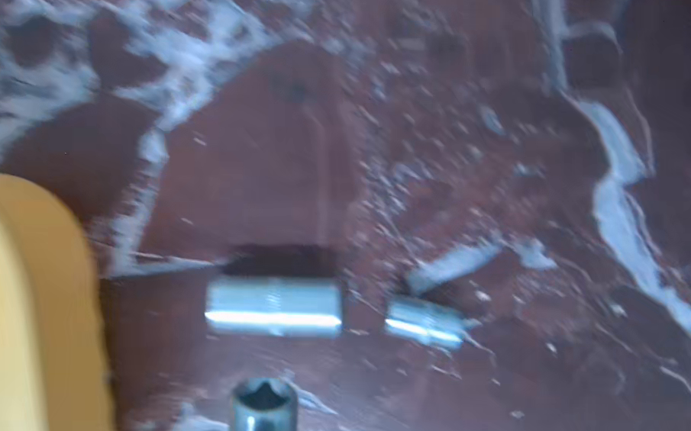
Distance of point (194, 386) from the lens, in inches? I'd estimate 7.9 in.
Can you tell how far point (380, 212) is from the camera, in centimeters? Depth: 19.5 cm.
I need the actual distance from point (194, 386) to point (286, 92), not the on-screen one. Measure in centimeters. Around 11.4 cm, point to point.
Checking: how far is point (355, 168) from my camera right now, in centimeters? It's about 19.3 cm away.
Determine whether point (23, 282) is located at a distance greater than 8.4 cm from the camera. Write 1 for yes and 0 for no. 1
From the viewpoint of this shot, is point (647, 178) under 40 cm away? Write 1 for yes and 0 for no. 1
